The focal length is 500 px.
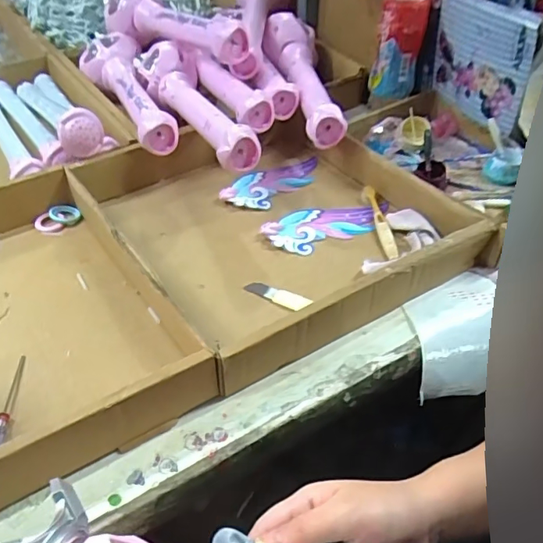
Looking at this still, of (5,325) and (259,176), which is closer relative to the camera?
(5,325)

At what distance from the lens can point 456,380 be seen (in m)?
0.524

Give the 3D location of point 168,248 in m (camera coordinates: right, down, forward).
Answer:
(-0.121, -0.023, 0.596)

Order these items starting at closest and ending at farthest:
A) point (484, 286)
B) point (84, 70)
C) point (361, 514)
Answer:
point (361, 514), point (484, 286), point (84, 70)

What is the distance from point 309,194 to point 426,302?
0.774 feet

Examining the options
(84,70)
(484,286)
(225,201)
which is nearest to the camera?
(484,286)

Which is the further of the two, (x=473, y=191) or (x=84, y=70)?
(x=84, y=70)

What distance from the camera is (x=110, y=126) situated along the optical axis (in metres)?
0.721

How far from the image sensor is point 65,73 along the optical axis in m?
0.853

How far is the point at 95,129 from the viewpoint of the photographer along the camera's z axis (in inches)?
25.47

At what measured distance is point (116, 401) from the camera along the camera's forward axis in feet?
1.240

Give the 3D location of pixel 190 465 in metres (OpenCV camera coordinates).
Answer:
(-0.069, 0.165, 0.398)

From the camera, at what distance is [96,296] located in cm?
54.4

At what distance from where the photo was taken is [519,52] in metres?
0.695

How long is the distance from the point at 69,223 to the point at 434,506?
1.742 feet

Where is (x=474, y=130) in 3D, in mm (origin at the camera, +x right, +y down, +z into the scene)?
(289, -191, 791)

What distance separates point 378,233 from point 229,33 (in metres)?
0.325

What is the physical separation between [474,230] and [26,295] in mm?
488

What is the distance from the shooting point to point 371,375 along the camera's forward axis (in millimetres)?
483

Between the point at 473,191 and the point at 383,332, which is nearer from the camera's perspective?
the point at 383,332

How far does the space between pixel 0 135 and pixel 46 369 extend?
1.490 ft

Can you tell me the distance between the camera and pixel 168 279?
1.801 feet

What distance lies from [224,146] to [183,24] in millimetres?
285
